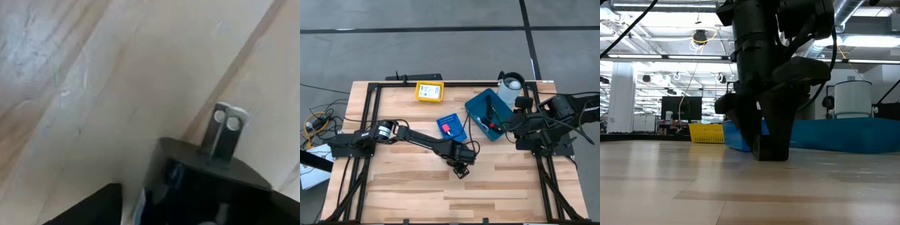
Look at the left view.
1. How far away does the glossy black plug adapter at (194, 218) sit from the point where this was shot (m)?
0.081 m
